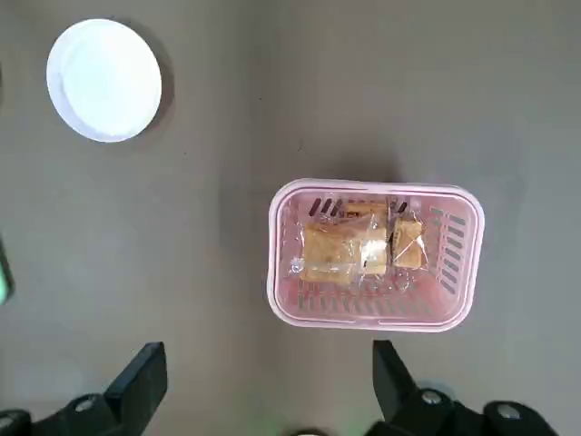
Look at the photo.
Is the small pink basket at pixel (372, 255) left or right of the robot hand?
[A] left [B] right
B
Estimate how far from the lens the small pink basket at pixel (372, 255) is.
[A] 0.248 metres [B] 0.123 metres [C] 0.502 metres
C
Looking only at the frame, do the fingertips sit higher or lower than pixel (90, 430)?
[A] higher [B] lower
A
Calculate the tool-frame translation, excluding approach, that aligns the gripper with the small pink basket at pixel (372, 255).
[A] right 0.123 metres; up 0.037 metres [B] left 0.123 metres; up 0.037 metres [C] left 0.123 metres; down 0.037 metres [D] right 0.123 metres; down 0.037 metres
D
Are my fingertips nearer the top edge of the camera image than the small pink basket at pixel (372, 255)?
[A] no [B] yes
A
